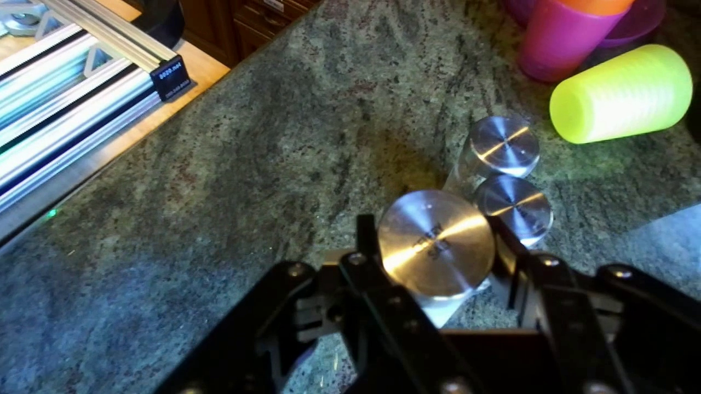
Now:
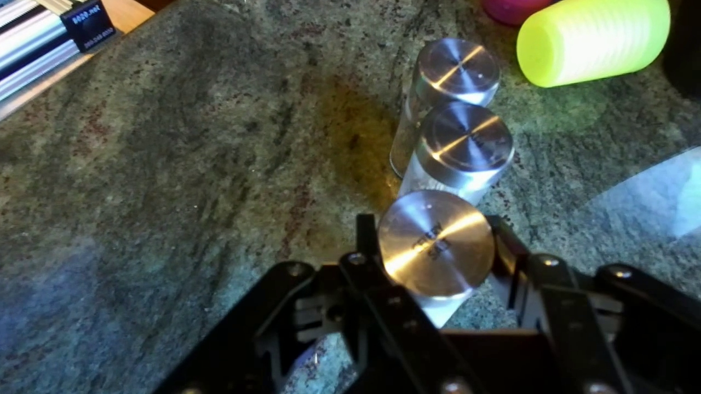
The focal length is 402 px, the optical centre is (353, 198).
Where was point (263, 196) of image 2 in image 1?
[327, 240]
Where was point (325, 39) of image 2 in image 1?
[376, 95]
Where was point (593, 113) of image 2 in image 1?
[620, 167]
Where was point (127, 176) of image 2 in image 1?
[213, 220]
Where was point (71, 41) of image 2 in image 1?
[155, 93]
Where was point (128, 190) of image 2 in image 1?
[214, 232]
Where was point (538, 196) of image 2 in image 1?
[568, 245]
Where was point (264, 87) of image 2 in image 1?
[325, 140]
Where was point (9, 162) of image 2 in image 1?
[116, 205]
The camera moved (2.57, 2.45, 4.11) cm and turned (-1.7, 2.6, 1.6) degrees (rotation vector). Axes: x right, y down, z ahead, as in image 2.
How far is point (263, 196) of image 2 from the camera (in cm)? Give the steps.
Same point in image 1: (327, 240)
Lens distortion: small
With the camera's turn undone = (327, 240) rotated by (1.7, -2.6, -1.6) degrees = (310, 229)
Shift in x = 310 - 263 = 47 px
Pixels from centre = 310 - 353 = -43 px
Depth = (focal length × move right - pixels from centre × move ahead) / shift = (402 × 2.57 - (-43) × 4.11) / 47 = (1033.14 - (-176.73)) / 47 = 1209.87 / 47 = 25.7 cm
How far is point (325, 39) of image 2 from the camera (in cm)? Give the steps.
Same point in image 1: (376, 95)
Lens distortion: small
With the camera's turn undone = (376, 95) rotated by (1.7, -2.6, -1.6) degrees = (355, 82)
Shift in y = 82 - 39 = 43 px
Pixels from centre = 82 - 198 = -116 px
Depth = (focal length × move down - pixels from centre × move ahead) / shift = (402 × 2.45 - (-116) × 4.11) / 43 = (984.9 - (-476.76)) / 43 = 1461.66 / 43 = 34.0 cm
